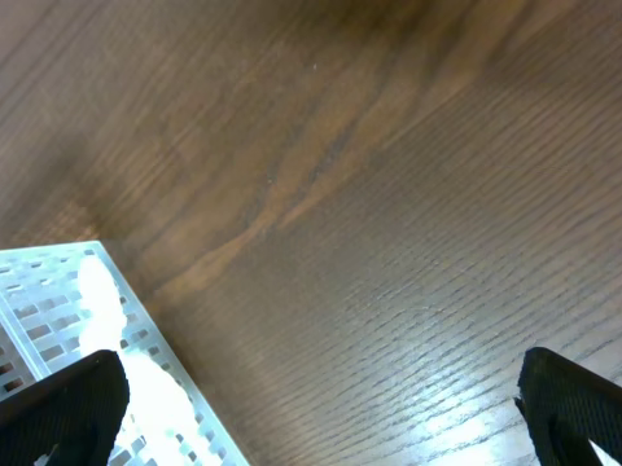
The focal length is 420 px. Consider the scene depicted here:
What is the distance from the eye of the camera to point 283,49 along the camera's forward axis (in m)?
0.237

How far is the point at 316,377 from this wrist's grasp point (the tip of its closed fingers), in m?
0.175

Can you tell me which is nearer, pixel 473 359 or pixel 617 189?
pixel 617 189

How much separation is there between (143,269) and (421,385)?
0.198m

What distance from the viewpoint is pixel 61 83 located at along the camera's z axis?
29.3cm

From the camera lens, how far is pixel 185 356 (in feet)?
0.959

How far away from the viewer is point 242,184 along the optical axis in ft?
0.845

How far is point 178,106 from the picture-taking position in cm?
26.5

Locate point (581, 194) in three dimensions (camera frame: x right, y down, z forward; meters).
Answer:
(0.129, -0.018, 0.198)

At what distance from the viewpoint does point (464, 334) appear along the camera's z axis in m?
0.227

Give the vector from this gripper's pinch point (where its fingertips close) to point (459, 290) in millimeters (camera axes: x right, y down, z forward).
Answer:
(79, -4, 129)

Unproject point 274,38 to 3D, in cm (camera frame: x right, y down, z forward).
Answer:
(-2.1, -11.1, 23.7)

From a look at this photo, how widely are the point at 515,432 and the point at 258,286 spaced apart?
6.55 inches

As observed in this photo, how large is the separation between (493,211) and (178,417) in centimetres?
22.3

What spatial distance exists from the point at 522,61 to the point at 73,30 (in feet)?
0.924

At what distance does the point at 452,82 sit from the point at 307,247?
11.9cm

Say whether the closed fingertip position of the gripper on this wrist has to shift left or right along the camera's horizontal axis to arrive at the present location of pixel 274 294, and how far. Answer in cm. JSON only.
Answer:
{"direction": "left", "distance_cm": 2.4}

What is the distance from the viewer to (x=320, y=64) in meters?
0.231

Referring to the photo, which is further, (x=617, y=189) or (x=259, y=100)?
(x=259, y=100)

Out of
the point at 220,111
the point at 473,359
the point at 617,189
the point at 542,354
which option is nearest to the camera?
the point at 542,354

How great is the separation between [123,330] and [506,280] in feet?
0.763

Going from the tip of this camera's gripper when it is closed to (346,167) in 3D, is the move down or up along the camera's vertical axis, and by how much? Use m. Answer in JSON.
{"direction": "up", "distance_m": 0.071}

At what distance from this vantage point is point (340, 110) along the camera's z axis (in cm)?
23.1

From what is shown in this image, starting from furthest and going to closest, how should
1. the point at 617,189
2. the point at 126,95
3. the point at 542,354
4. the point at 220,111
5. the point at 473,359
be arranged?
the point at 126,95 → the point at 220,111 → the point at 473,359 → the point at 617,189 → the point at 542,354

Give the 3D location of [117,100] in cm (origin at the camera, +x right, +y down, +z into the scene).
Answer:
(-12.9, -8.9, 28.0)

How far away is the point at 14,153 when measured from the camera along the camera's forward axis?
1.046ft

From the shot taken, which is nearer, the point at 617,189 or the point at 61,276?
the point at 617,189
